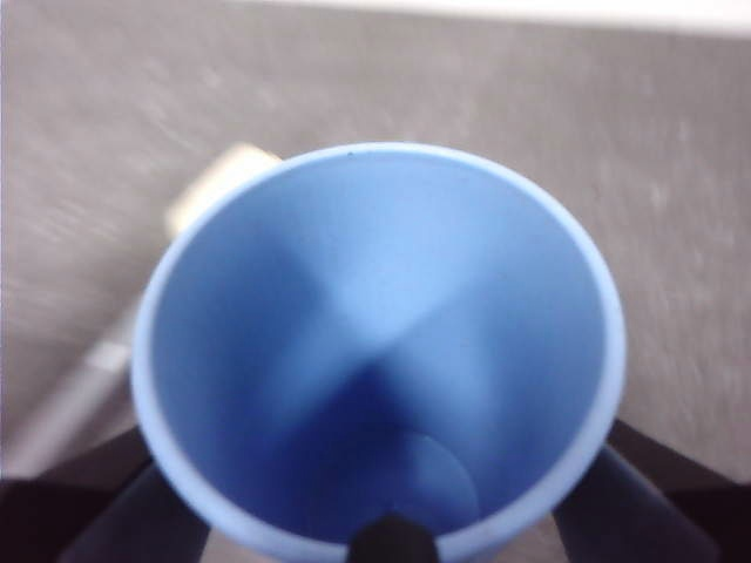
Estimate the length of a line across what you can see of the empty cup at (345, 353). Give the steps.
True size ~ 7.0 cm
Edge pixels: (134, 353), (624, 353)
Size in the image = 624 - 134 = 490 px
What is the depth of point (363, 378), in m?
0.14
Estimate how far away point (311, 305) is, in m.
0.12
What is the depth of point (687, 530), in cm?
6.5
